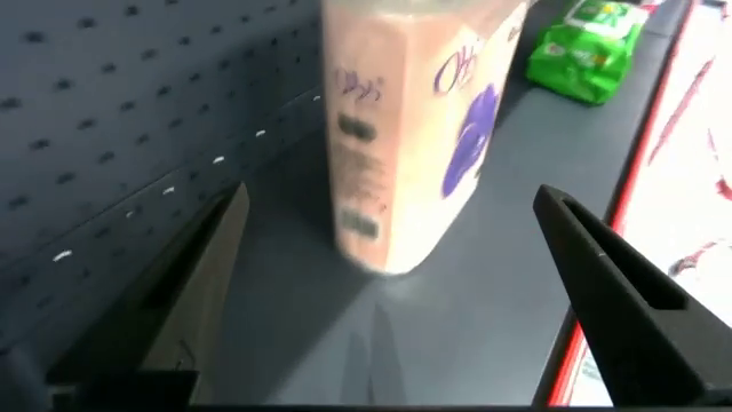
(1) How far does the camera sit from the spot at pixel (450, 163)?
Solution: 23.5 cm or so.
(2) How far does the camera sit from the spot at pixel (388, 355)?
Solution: 25.2 cm or so.
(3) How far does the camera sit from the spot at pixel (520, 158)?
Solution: 39.7 cm or so.
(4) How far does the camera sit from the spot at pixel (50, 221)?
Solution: 24.5 cm or so.
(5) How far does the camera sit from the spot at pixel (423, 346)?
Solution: 25.6 cm or so.
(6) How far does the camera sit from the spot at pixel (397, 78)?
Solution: 17.0 cm or so.
